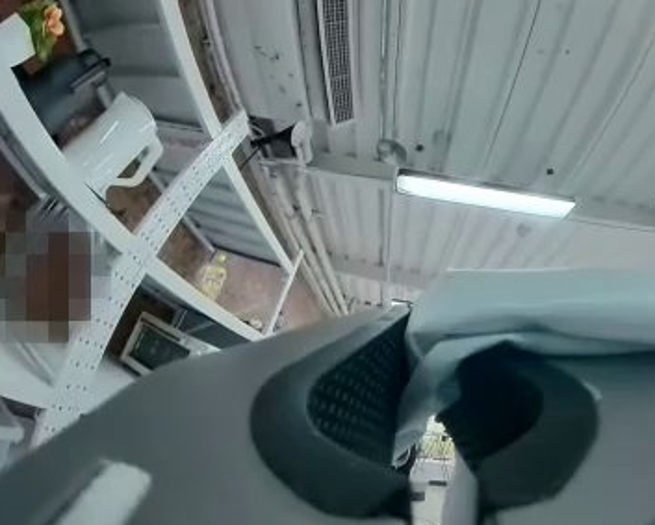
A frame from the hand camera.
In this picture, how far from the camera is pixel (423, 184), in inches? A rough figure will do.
~62 inches
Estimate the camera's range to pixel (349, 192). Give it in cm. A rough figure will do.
~259 centimeters
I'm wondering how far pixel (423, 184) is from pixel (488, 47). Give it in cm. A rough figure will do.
~90 centimeters
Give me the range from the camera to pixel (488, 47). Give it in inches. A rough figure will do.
~39 inches
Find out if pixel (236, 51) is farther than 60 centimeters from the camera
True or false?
True
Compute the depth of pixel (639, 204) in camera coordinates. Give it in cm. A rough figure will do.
~139 centimeters
